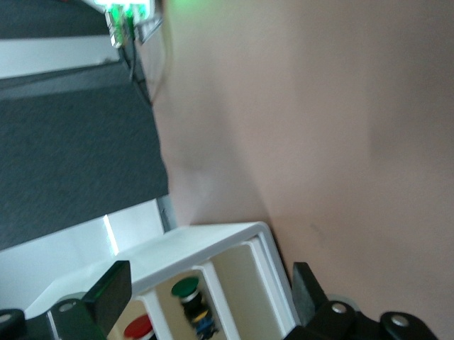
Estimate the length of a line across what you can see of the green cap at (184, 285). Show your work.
True span: about 2.3 cm
Edges: (181, 279), (189, 295)
Span in the image = sqrt((189 - 181)^2 + (295 - 279)^2) = 18 px
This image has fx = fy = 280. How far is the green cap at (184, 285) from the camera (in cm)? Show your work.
Depth = focal length * true span / span in the image = 280 * 2.3 / 18 = 35.8 cm
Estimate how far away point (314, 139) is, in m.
0.238
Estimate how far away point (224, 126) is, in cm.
37.1
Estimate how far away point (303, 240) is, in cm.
29.1
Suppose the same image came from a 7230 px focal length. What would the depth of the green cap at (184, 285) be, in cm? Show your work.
Depth = focal length * true span / span in the image = 7230 * 2.3 / 18 = 923.8 cm
